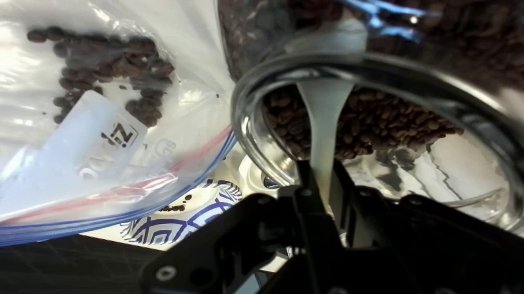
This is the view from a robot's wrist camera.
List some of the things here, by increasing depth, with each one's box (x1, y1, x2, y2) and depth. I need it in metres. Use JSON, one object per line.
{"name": "brown coffee bean", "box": [287, 118, 309, 135], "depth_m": 0.173}
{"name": "brown coffee bean", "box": [275, 127, 287, 137], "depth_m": 0.175}
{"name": "clear plastic zip bag", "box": [0, 0, 235, 243], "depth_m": 0.175}
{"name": "brown coffee bean", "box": [27, 29, 47, 43], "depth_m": 0.180}
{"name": "brown coffee bean", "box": [348, 95, 359, 111], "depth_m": 0.182}
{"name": "brown coffee bean", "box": [45, 27, 65, 41], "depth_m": 0.183}
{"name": "brown coffee bean", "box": [381, 105, 391, 119], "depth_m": 0.190}
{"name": "brown coffee bean", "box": [351, 120, 361, 136], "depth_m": 0.192}
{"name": "brown coffee bean", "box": [53, 42, 68, 58], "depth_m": 0.192}
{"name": "brown coffee bean", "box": [416, 112, 429, 124], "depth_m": 0.195}
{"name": "brown coffee bean", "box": [427, 120, 440, 130], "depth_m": 0.201}
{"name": "brown coffee bean", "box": [61, 68, 78, 80], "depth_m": 0.206}
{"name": "brown coffee bean", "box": [59, 78, 75, 91], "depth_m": 0.211}
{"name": "brown coffee bean", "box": [73, 81, 93, 90], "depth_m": 0.214}
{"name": "blue and white bowl", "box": [120, 179, 242, 245], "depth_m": 0.431}

